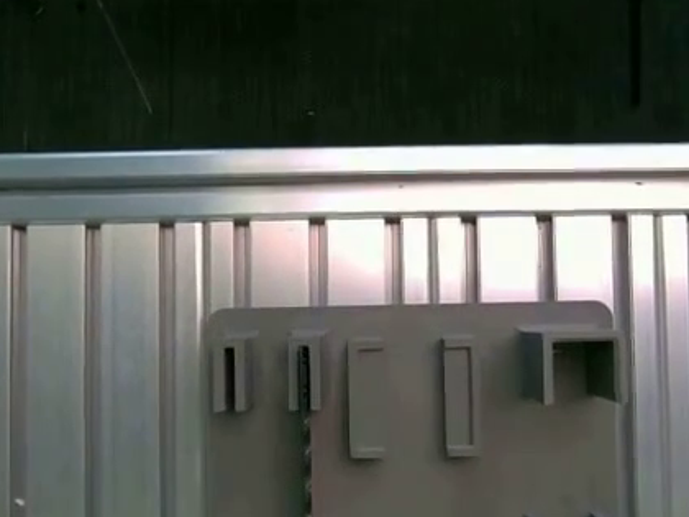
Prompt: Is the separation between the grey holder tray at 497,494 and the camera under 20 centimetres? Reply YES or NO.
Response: NO

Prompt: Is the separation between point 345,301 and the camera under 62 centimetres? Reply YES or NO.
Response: YES

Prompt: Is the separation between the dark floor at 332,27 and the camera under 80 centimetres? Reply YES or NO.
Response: NO

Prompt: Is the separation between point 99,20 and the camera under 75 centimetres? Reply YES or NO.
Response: NO

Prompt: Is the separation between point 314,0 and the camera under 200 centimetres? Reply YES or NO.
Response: YES

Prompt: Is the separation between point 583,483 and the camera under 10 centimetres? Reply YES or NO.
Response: NO

